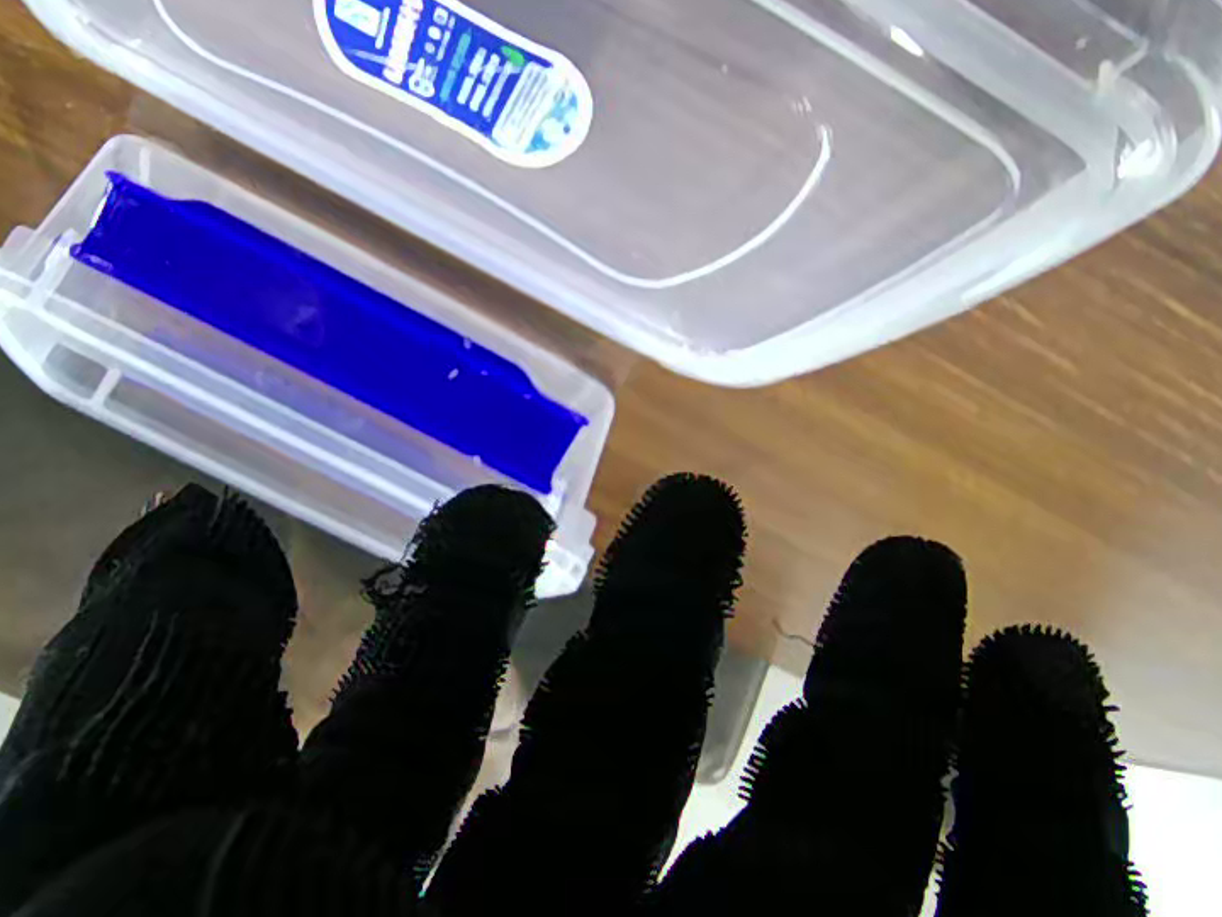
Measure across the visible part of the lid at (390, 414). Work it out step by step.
Physical span ~ 19.4 cm
Edge pixels: (22, 228), (591, 516)
Apparent span = sqrt((591 - 22)**2 + (516 - 228)**2) = 638 px
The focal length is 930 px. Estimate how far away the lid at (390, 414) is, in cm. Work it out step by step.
Depth = focal length * physical span / apparent span = 930 * 19.4 / 638 = 28.3 cm
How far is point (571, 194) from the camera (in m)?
0.205
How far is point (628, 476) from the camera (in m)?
0.389
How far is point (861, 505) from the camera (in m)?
0.311
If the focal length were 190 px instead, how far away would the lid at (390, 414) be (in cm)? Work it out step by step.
Depth = focal length * physical span / apparent span = 190 * 19.4 / 638 = 5.8 cm
